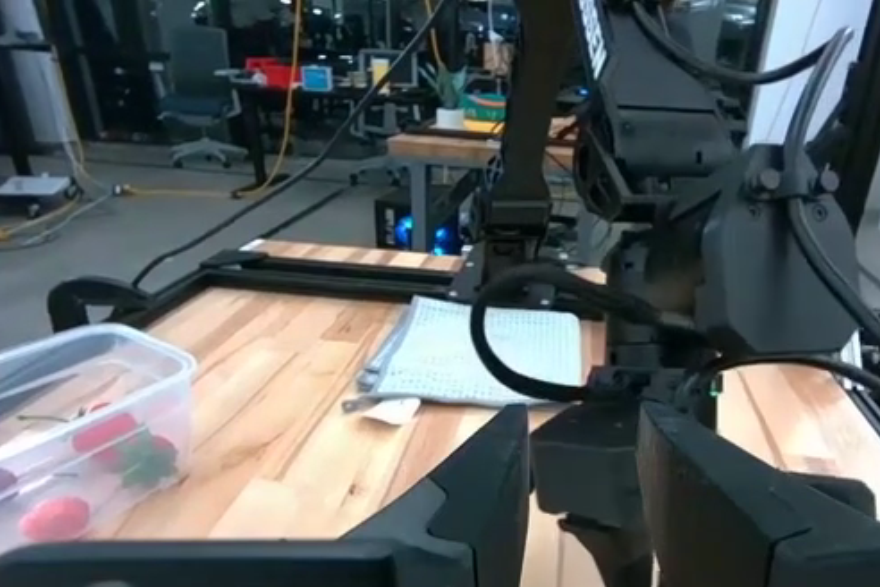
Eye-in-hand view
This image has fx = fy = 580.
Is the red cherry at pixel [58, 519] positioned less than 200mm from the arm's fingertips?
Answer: No.
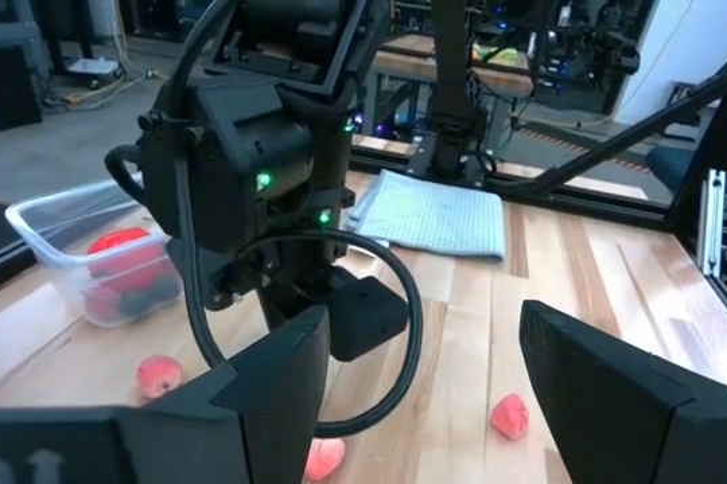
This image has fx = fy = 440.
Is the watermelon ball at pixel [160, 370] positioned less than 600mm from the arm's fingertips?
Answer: Yes.
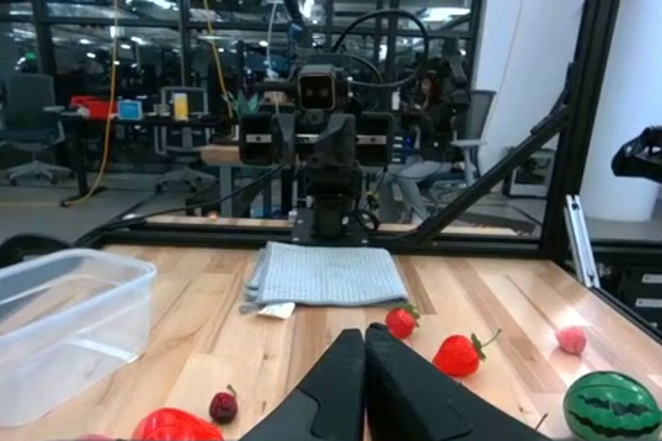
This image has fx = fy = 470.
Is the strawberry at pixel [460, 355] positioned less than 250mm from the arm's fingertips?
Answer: No.
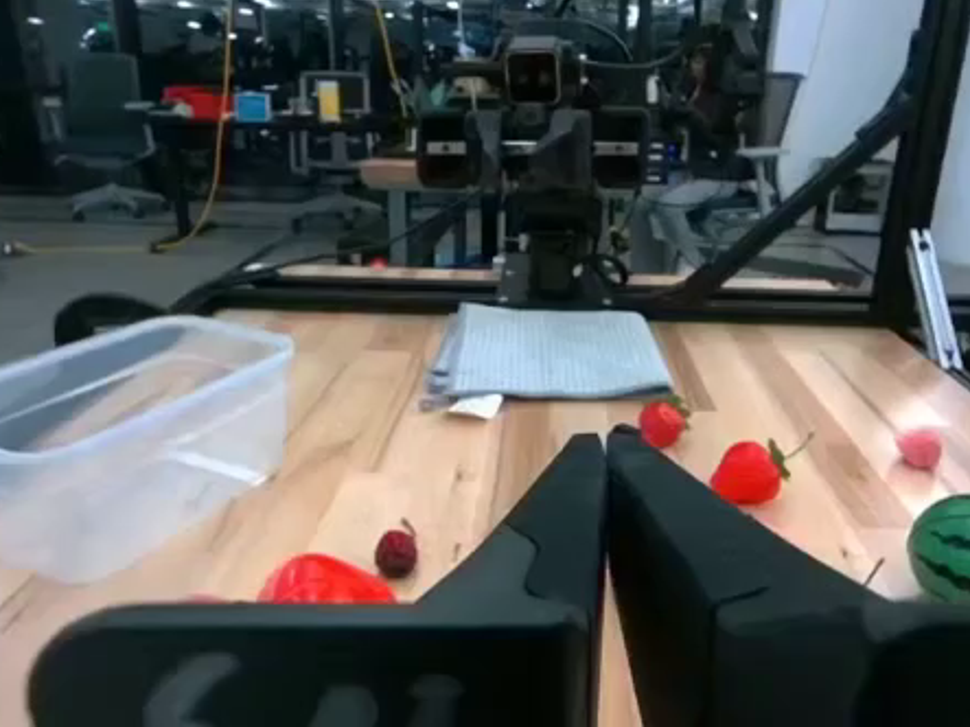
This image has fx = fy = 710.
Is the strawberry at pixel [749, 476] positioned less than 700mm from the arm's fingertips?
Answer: Yes.
